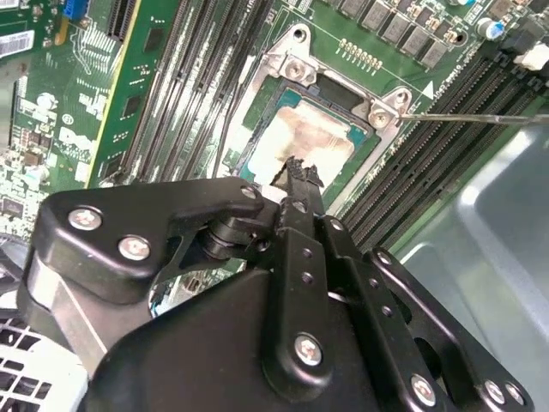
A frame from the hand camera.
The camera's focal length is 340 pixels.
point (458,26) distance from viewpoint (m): 0.14
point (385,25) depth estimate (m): 0.14
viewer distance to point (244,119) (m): 0.17
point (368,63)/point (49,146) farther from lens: point (49,146)
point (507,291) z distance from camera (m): 0.14
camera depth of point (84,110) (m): 0.17
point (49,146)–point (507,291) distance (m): 0.23
